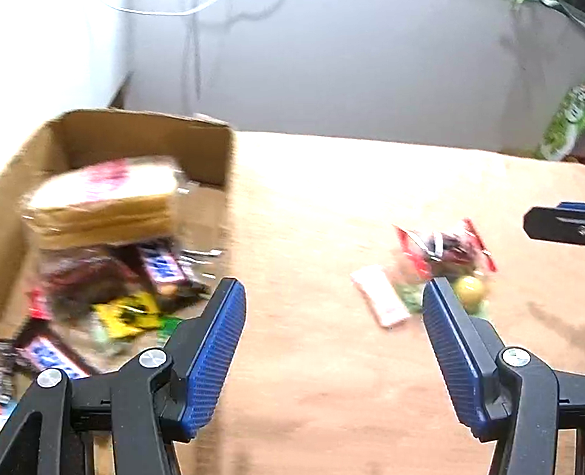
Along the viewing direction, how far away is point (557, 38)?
25.5 inches
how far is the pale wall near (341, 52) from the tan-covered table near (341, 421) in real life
27.3 inches
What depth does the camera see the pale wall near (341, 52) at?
27.2 inches
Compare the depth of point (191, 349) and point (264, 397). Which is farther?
Point (264, 397)
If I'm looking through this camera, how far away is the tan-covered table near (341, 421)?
8.0 inches
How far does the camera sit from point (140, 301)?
8.8 inches
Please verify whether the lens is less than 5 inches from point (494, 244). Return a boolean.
False
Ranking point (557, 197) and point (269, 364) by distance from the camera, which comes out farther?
Point (557, 197)
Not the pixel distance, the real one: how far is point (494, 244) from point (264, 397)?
9.9 inches
